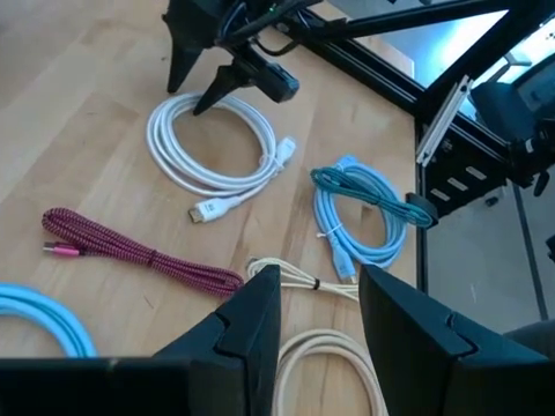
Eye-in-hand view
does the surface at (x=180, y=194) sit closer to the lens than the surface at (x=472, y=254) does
yep

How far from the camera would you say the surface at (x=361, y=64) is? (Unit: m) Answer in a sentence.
The estimated depth of the surface at (x=361, y=64) from the camera is 0.624 m.

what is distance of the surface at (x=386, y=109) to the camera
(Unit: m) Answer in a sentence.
Relative to the camera, the surface at (x=386, y=109) sits at a depth of 0.626 m.

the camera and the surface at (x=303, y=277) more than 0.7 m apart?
nope

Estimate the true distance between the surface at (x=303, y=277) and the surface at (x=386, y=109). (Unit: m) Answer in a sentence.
A straight line from the surface at (x=303, y=277) to the surface at (x=386, y=109) would be 0.380 m long.

